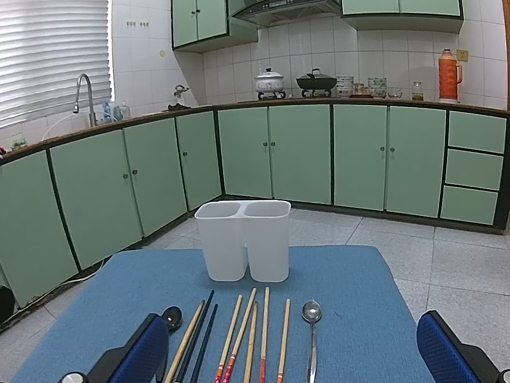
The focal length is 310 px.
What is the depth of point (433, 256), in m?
1.534
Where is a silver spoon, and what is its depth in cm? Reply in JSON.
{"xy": [310, 311], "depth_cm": 42.6}
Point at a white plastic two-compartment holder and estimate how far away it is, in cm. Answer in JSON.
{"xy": [240, 233], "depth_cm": 48.2}
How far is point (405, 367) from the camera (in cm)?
32.5
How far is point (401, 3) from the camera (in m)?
1.467
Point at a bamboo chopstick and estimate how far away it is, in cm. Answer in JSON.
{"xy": [179, 354], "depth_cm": 35.2}
